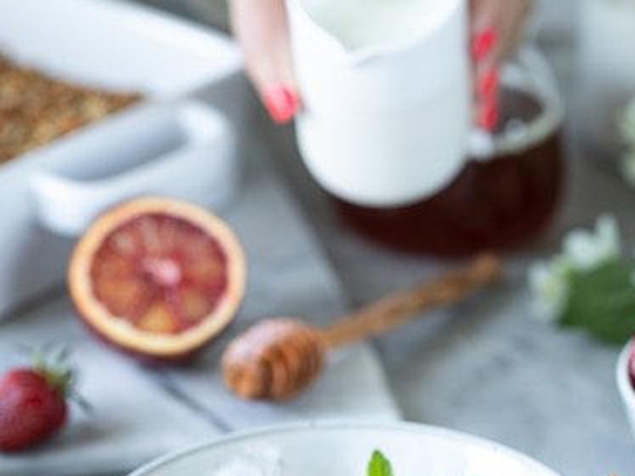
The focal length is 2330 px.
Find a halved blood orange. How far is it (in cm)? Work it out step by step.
Position in the image: (158, 277)
Endpoints: (68, 277), (245, 277)
Apparent span = 245 − 68 = 177 px
True span ≈ 6.9 cm
Depth = focal length × true span / apparent span = 2330 × 6.9 / 177 = 90.8 cm
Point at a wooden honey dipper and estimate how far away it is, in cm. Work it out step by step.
Position in the image: (309, 345)
Endpoints: (224, 379), (500, 264)
Apparent span = √((500 − 224)² + (379 − 264)²) = 299 px
True span ≈ 11.3 cm
Depth = focal length × true span / apparent span = 2330 × 11.3 / 299 = 88.1 cm
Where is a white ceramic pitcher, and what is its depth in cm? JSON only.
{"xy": [381, 62], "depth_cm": 81.2}
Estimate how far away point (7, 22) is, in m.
1.088
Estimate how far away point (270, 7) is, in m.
0.898
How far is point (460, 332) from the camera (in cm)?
95.4
